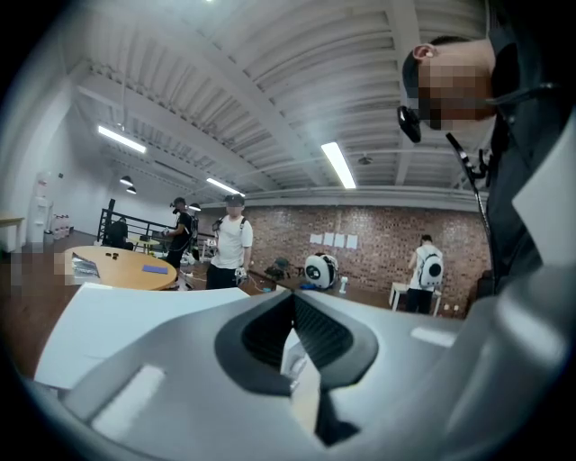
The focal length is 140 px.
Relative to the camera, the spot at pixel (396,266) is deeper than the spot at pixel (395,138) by 0.69 m.
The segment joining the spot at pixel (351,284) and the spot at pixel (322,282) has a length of 1.62 m.
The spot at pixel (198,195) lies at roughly 4.47 m from the camera.
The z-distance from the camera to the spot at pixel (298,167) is 2.92 m.
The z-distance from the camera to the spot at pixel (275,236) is 3.85 m.
